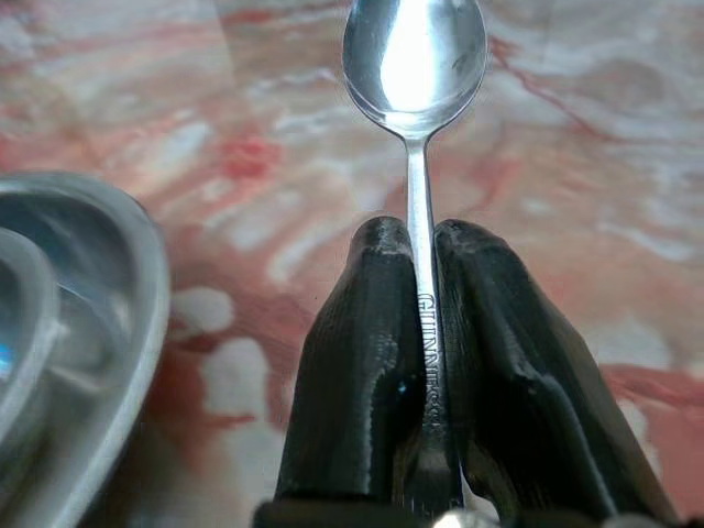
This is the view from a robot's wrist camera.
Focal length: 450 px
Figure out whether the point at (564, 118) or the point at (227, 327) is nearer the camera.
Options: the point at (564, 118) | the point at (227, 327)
the point at (227, 327)
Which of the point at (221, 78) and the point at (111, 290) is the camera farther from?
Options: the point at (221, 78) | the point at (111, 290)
the point at (221, 78)
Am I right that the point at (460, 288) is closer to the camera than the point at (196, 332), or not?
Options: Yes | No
Yes
